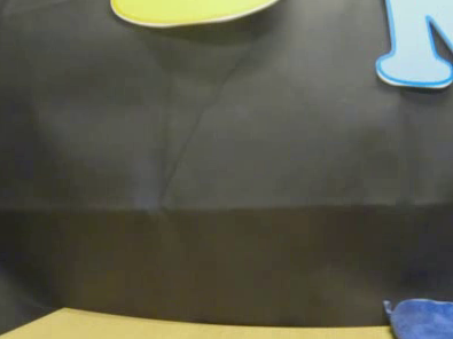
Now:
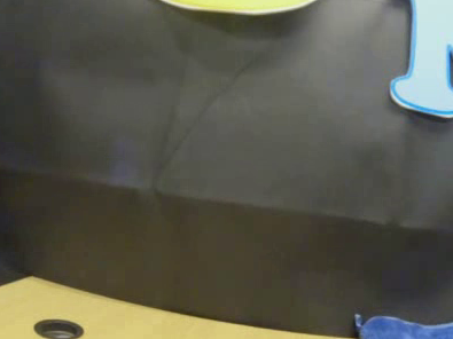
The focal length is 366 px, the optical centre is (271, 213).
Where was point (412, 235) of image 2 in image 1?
[428, 213]
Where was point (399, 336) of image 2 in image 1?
[430, 317]
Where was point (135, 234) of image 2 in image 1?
[154, 251]
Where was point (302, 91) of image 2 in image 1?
[288, 87]
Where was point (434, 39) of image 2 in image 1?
[411, 13]
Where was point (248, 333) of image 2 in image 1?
[276, 335]
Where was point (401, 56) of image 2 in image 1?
[382, 35]
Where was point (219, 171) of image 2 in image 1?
[222, 178]
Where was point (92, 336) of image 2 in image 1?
out of view
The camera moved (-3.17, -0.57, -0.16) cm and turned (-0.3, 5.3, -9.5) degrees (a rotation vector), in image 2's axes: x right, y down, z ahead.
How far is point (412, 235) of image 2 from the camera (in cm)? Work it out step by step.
In image 1: (428, 213)
Lens distortion: too large to triangulate
Depth ~ 51.1 cm
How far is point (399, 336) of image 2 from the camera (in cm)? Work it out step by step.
In image 1: (430, 317)
Lens distortion: too large to triangulate
Depth ~ 45.3 cm
